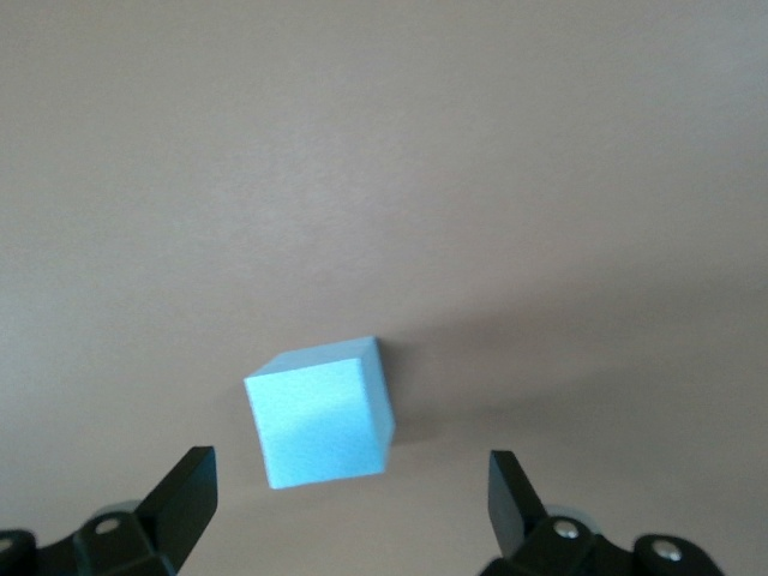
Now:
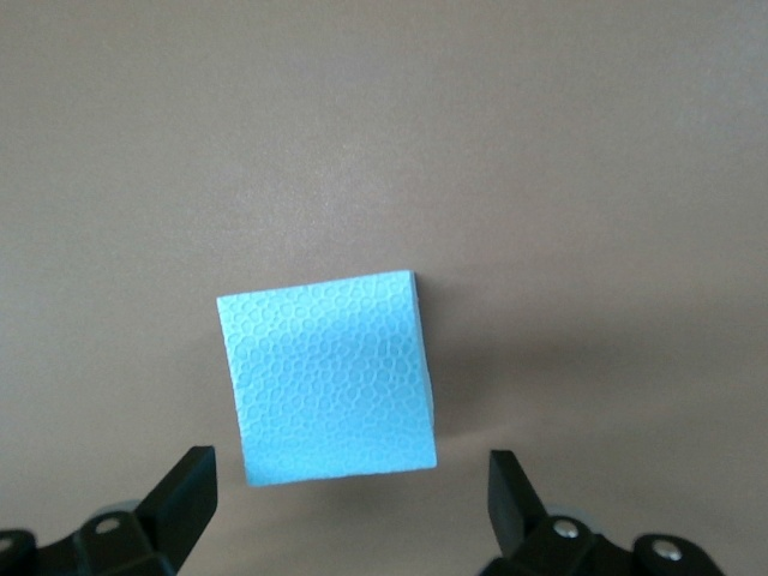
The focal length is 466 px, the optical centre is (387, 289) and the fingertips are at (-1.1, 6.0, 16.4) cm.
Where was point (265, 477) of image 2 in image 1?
[281, 484]
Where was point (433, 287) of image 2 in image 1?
[391, 345]
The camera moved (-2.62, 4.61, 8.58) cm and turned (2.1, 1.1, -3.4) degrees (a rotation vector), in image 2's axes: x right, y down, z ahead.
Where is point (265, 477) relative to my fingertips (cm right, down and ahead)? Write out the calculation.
Same point in image 1: (281, 484)
Lens distortion: small, but the shift is too small to rely on once the turn is undone
Depth by eye ≈ 14.6 cm
Right of the camera = (x - centre x) × depth / focal length = (265 - 387) × 14.6 / 466 = -3.8 cm
Down from the camera = (y - centre y) × depth / focal length = (477 - 289) × 14.6 / 466 = 5.9 cm
From the fingertips = (right, down, depth) - fingertips = (-3.8, 5.9, 14.6) - (-1.1, 6.0, 16.4) = (-2.7, -0.1, -1.8) cm
Between the fingers? maybe
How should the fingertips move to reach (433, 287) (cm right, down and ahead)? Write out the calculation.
Same point in image 1: (391, 345)
Lens distortion: small
Corrected for the turn = (391, 345) rotated by (-2.1, -1.1, 3.4) degrees = (378, 362)
Shift in y = 362 - 287 = 75 px
Pixels from centre = 362 - 289 = 73 px
Depth = (focal length × move down - pixels from centre × move ahead) / shift = (466 × 4.61 - 73 × 8.58) / 75 = (2148.26 - 626.34) / 75 = 1521.92 / 75 = 20.3 cm
Right of the camera = (x - centre x) × depth / focal length = (433 - 387) × 20.3 / 466 = 2.0 cm
Down from the camera = (y - centre y) × depth / focal length = (287 - 289) × 20.3 / 466 = -0.1 cm
From the fingertips = (right, down, depth) - fingertips = (2.0, -0.1, 20.3) - (-1.1, 6.0, 16.4) = (3.1, -6.1, 3.9) cm
Between the fingers? no
